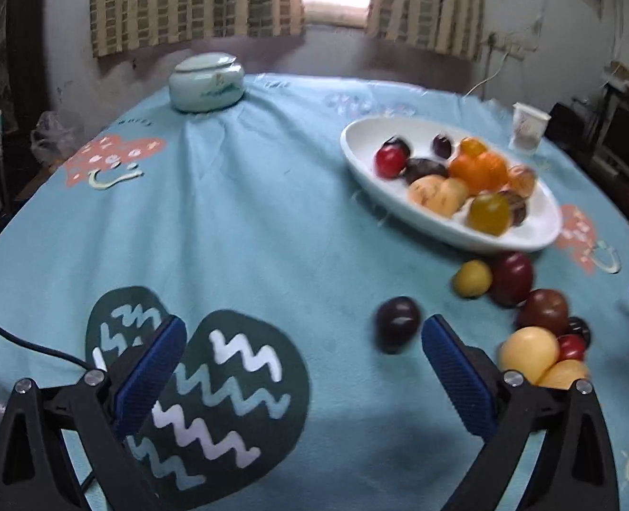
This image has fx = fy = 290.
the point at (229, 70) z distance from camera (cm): 39.1
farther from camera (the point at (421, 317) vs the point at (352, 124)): point at (352, 124)
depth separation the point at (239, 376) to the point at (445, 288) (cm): 5.5
